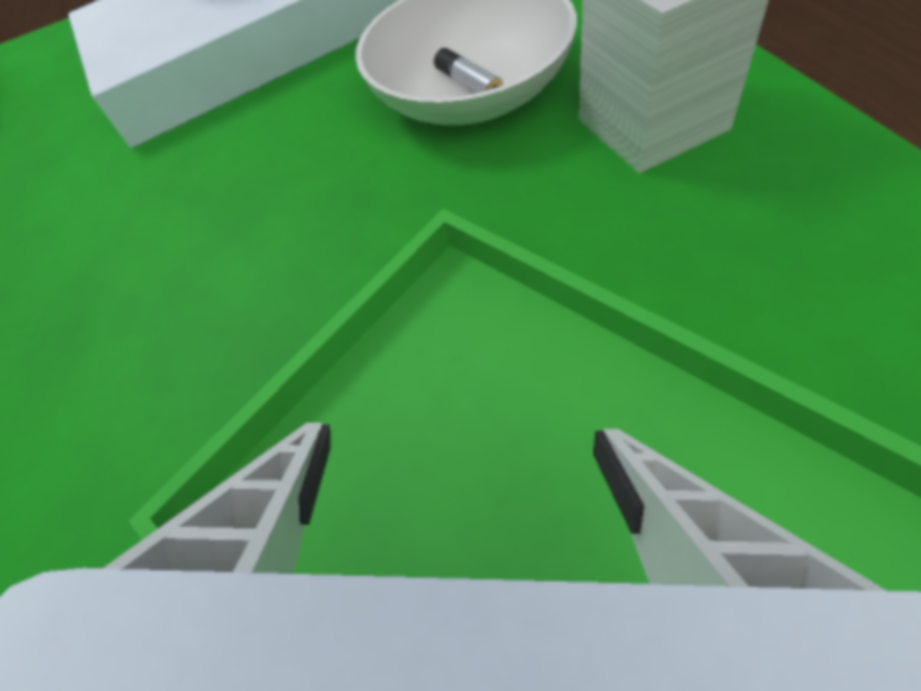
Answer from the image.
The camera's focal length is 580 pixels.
Query: Please give the three-axis offset from the jaws to the box at pixel (241, 22).
A) 13.0 cm left; 13.2 cm down; 28.4 cm forward
B) 13.0 cm right; 13.2 cm up; 28.4 cm forward
C) 13.0 cm left; 13.2 cm up; 28.4 cm forward
D) 13.0 cm right; 13.2 cm down; 28.4 cm forward
Result: C
Query: Determine if the end effector, advanced 9 cm along its pointing direction, would still be short of the block at pixel (670, 41).
A) No
B) Yes
Result: B
Query: How far are the fingers' ends from the battery at pixel (465, 72)?
A) 5.7 cm
B) 15.6 cm
C) 25.9 cm
D) 9.4 cm
Result: C
Query: Horizontal alignment with the bowl at pixel (476, 28) requires moving which way, left or right?
A) right
B) left
Result: A
Query: Would the gripper have to move left or right to meet the tray at pixel (513, 412)?
A) right
B) left
Result: A
